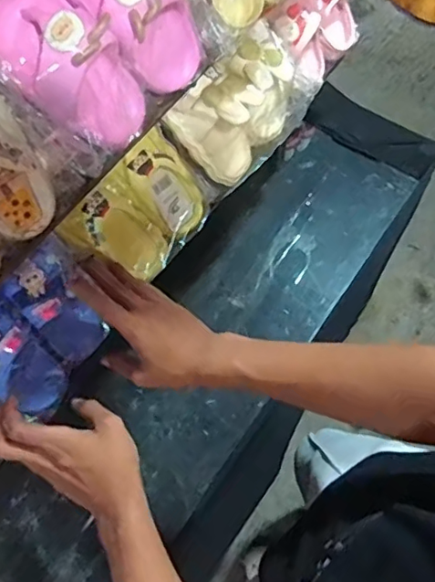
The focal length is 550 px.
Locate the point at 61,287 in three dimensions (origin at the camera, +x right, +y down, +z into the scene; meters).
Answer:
(-0.166, -0.005, 0.581)

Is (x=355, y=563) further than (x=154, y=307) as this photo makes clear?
No

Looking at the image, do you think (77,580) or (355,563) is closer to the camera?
(355,563)

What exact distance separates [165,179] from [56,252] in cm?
18.6

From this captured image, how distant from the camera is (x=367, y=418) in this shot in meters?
0.474

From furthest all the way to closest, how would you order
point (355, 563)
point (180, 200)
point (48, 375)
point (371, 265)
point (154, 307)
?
point (371, 265), point (180, 200), point (48, 375), point (154, 307), point (355, 563)

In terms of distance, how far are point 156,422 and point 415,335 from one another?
974mm

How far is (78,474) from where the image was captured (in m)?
0.531

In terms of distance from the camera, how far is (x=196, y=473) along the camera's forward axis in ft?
2.577

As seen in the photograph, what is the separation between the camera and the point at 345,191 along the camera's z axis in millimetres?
959

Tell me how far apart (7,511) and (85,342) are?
0.964 feet

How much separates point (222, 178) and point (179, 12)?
0.275 meters

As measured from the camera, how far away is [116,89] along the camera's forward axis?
1.570ft

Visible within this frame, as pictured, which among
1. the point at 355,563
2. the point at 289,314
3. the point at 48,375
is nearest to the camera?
the point at 355,563

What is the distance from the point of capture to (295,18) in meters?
0.731

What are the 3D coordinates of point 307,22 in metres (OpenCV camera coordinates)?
(0.127, -0.379, 0.746)

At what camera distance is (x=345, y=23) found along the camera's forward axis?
0.826 m

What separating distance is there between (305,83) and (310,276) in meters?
0.307

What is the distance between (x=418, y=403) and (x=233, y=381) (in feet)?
0.529

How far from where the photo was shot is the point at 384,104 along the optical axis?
182.4cm

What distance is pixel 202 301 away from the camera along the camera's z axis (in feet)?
2.938

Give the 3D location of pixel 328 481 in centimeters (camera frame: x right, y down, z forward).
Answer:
(12.9, 22.0, 65.2)

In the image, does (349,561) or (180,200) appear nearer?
(349,561)
